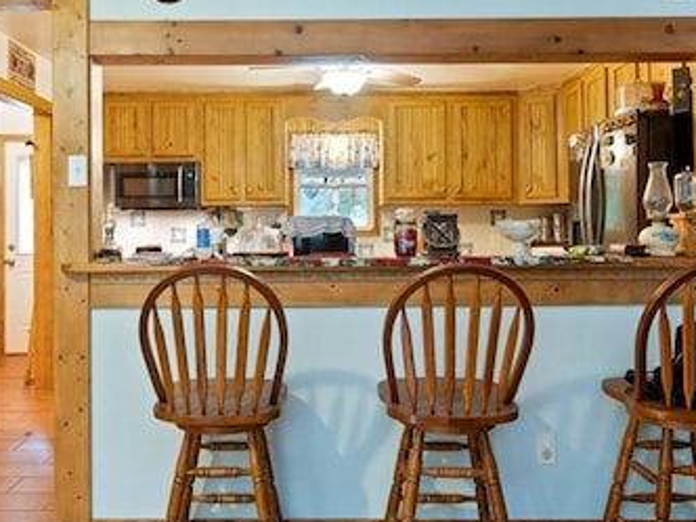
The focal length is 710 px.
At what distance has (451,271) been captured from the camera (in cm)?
193

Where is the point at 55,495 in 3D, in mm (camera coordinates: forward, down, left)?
(2422, 828, 1033)

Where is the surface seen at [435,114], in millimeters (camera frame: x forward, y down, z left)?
(5688, -1165, -677)

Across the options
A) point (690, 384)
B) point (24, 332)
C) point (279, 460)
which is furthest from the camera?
point (24, 332)

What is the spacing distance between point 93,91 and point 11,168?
4.74 metres

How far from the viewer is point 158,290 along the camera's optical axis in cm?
189

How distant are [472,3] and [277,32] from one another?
70 cm

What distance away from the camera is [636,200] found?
3398 mm

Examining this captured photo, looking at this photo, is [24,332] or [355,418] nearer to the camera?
[355,418]

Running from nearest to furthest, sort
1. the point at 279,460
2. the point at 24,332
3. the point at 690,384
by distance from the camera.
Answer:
the point at 690,384 → the point at 279,460 → the point at 24,332

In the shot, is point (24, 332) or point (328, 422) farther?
point (24, 332)

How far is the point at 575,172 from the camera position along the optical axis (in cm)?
483

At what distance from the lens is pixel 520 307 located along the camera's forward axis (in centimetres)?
202

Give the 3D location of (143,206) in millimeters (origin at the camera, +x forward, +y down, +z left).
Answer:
(5375, -423, 1591)

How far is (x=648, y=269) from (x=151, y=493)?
1913mm

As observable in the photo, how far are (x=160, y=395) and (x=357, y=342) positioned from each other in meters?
0.77

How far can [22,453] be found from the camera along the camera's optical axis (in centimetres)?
346

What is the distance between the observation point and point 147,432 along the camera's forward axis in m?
2.47

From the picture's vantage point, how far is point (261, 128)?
5.57m

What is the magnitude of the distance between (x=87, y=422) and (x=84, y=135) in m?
1.02

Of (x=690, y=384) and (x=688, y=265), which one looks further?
(x=688, y=265)

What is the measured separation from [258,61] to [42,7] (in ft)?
2.68

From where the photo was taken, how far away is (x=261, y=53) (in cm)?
250
